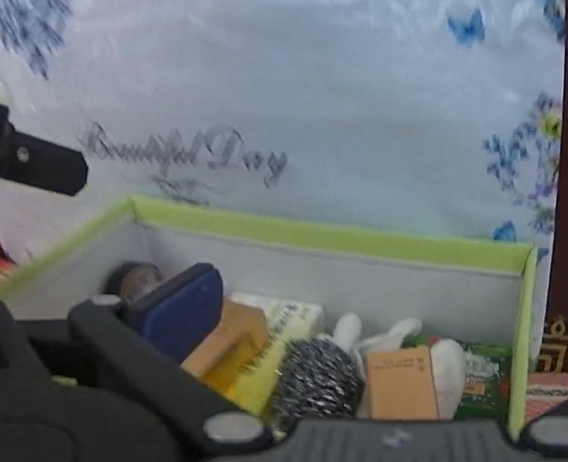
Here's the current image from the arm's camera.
Next, the distance between the scrubber ball at (318,377) and point (24,232). Answer in centimeters.
33.2 cm
Which one is deeper in the image, point (480,313) or point (158,165)?
Point (158,165)
For this image, determine the depth of the scrubber ball at (318,377). Answer in centimeters.
27.9 cm
I need to know: is point (168,70) over 60 cm from the camera? Return a boolean.
False
what is distance between point (411,247) and point (158,165)
Answer in centimeters.
17.6 cm
How far would I have to move to get from point (480,313) to point (441,314) in a straight line (centimeters)?
2.3 cm
